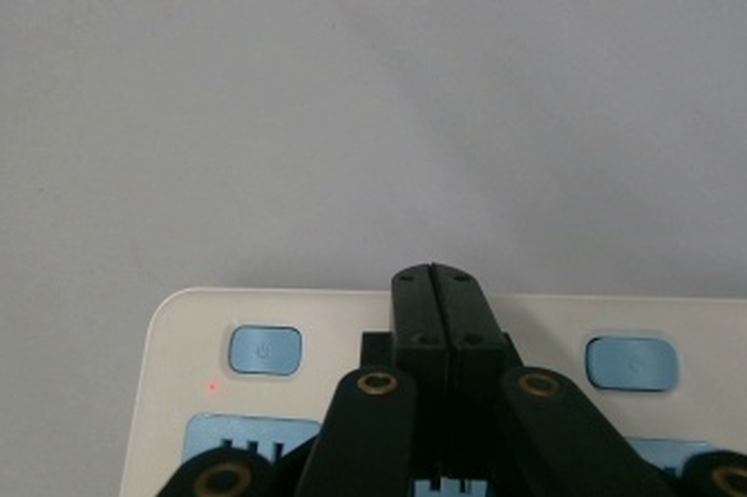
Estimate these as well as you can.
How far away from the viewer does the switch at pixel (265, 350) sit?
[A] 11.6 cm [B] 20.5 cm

A

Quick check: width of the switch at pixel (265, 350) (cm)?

1.1 cm

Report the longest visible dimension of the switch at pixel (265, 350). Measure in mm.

18 mm

